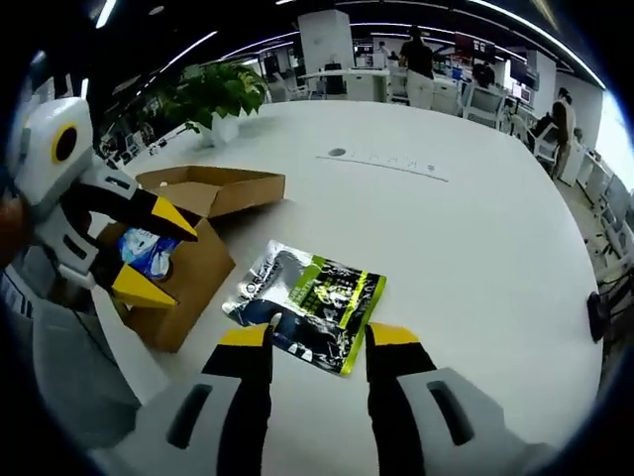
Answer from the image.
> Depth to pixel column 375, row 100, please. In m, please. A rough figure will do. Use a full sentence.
Along the camera's viewing axis, pixel column 375, row 100 is 2.53 metres out.
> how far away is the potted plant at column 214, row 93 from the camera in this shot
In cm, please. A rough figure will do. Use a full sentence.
Along the camera's viewing axis, the potted plant at column 214, row 93 is 47 centimetres out.
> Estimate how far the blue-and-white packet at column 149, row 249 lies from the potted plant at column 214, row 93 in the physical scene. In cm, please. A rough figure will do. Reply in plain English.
Straight-line distance, the potted plant at column 214, row 93 to the blue-and-white packet at column 149, row 249: 51 centimetres.
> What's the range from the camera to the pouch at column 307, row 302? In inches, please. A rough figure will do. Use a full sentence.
From the viewpoint of this photo, the pouch at column 307, row 302 is 9 inches away.
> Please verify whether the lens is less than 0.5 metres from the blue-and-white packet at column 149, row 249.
Yes
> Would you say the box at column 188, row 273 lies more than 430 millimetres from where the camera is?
No
